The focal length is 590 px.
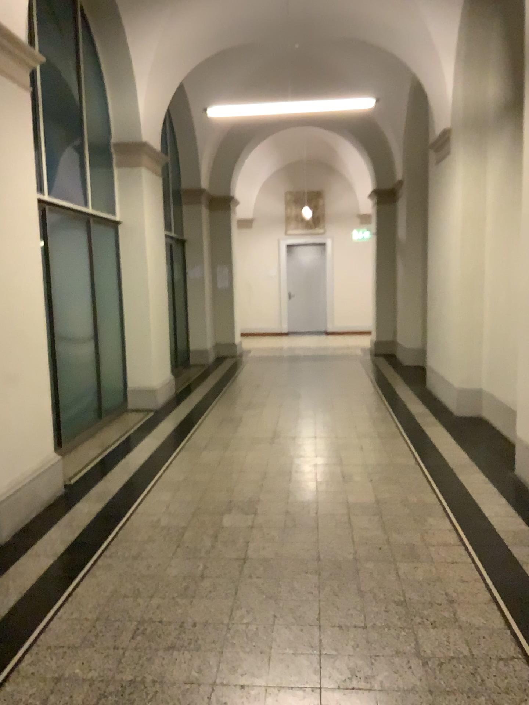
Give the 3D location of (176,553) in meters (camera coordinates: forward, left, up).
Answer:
(3.27, 0.48, -1.16)

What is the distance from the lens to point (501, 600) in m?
2.74

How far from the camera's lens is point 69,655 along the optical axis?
95.0 inches

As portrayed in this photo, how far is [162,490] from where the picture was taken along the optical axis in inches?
167

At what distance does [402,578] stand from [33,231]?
3038 mm

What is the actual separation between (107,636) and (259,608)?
0.67 meters

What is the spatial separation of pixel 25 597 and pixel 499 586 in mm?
2286

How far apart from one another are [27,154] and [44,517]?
2.34m

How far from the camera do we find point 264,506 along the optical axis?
12.8ft

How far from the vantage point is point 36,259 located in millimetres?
3855

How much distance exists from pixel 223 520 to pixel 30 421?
1424 millimetres

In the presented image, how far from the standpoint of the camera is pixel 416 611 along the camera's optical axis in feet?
8.71

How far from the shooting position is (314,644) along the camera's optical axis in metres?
2.44

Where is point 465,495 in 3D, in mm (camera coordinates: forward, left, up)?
(3980, -1364, -1019)

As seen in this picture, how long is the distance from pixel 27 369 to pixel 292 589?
2196 millimetres

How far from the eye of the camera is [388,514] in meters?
3.73

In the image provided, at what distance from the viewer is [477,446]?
490 cm

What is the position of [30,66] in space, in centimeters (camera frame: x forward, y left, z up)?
(369, 146, 174)
